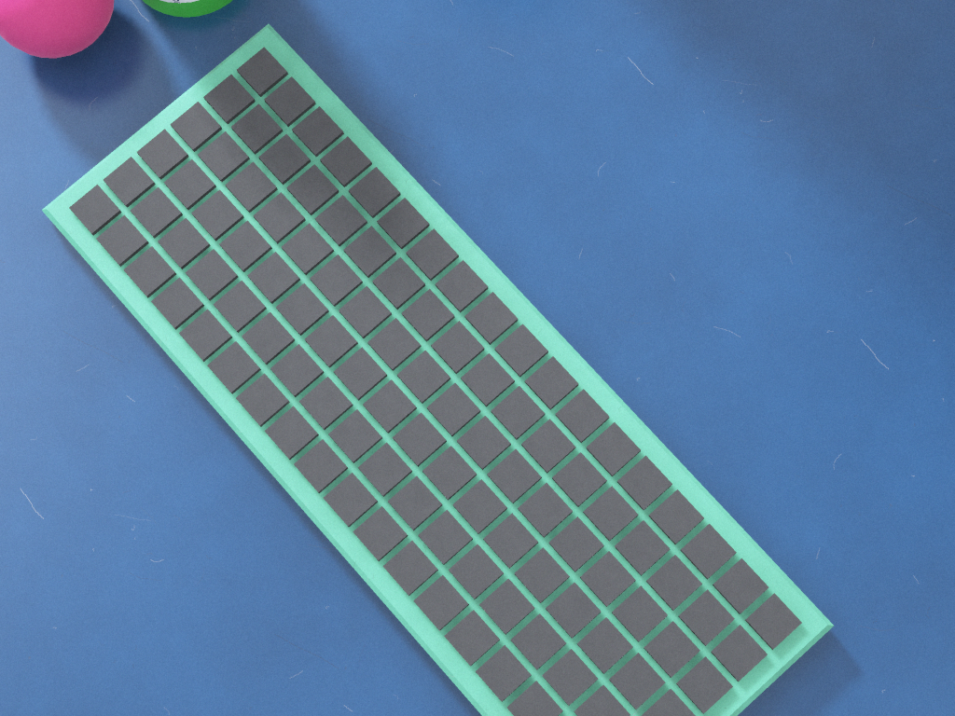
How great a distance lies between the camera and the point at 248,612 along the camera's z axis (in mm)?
738

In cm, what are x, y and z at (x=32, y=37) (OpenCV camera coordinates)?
(-19.2, -13.8, 76.3)

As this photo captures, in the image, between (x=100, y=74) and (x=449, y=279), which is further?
(x=100, y=74)

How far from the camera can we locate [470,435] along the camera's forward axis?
2.410 ft

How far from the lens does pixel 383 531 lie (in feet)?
2.38

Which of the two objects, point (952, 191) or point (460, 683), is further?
point (952, 191)

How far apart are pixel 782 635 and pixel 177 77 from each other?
14.24 inches

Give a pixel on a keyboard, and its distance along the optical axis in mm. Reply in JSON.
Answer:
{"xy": [427, 409], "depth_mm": 741}

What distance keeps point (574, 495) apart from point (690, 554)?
5.3 cm

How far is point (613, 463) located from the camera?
2.392 ft

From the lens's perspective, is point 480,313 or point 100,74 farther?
point 100,74

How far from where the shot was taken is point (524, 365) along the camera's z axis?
74.1 centimetres

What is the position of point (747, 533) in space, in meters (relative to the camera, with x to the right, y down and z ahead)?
(0.111, 0.072, 0.725)

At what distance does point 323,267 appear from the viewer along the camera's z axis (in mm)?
755

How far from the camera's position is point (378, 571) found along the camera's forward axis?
2.381 feet

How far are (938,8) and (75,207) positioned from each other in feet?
1.28

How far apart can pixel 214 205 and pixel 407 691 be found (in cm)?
22.3

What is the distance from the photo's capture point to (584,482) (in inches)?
28.65
